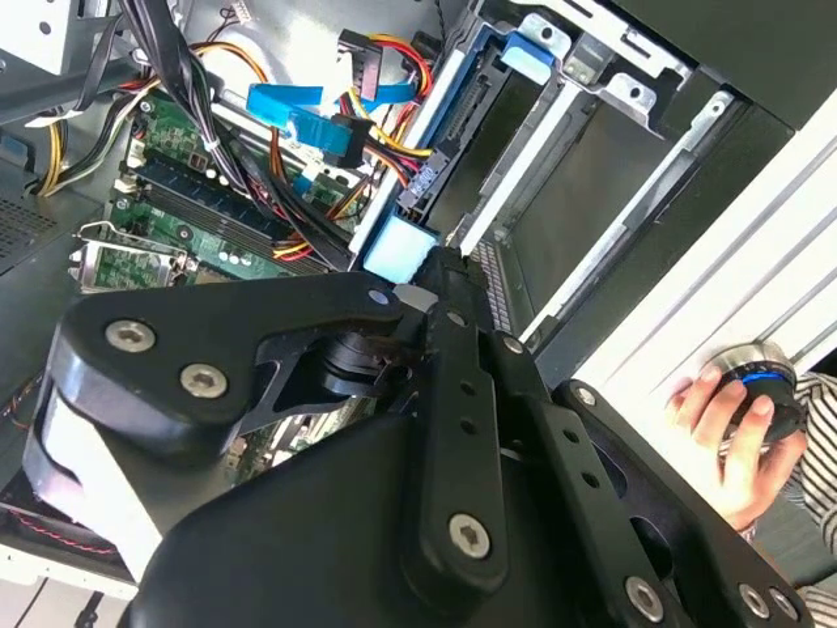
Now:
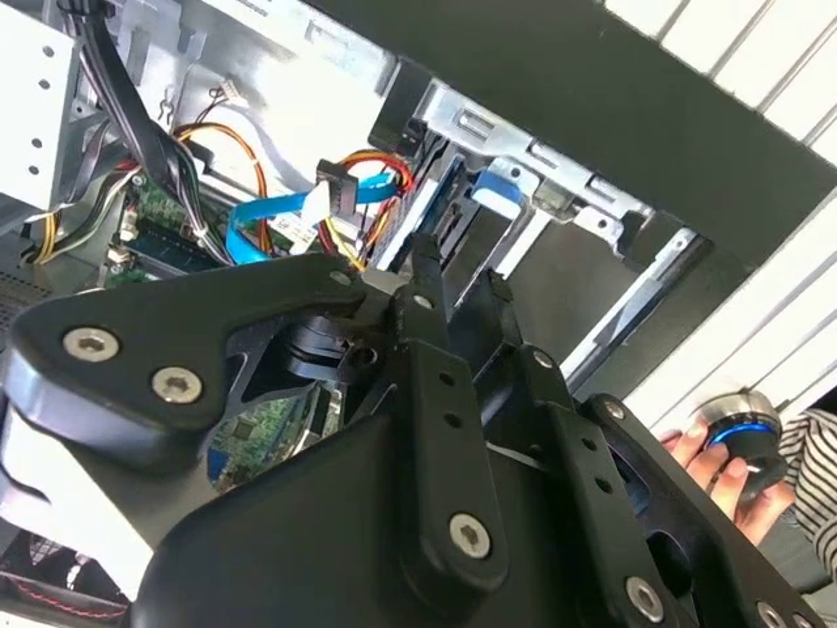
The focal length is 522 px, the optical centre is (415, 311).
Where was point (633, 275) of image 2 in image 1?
[667, 145]
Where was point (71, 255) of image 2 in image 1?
[76, 192]
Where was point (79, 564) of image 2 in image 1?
hidden
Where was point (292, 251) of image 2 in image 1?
[304, 174]
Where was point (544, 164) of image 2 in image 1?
[579, 13]
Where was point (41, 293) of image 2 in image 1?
[46, 223]
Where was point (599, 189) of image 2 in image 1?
[635, 42]
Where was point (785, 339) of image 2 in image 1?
[800, 285]
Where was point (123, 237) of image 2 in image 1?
[130, 164]
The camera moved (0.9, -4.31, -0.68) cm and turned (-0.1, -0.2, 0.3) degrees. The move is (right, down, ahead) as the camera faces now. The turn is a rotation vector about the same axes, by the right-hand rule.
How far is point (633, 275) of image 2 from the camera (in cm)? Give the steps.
Same point in image 1: (667, 145)
Lens distortion: small
With the camera's turn undone = (667, 145) rotated by (0.1, 0.2, -0.3) degrees = (669, 142)
Shift in y = 142 − 275 = -133 px
Pixels from centre = 142 − 311 = -169 px
Depth = (focal length × move down − pixels from centre × move ahead) ÷ shift = (522 × (-4.31) − (-169) × (-0.68)) ÷ (-133) = (-2249.82 − 114.92) ÷ (-133) = -2364.74 ÷ (-133) = 17.8 cm
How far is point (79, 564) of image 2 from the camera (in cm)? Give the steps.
Same point in image 1: hidden, so can't triangulate
Depth ≈ 34.1 cm
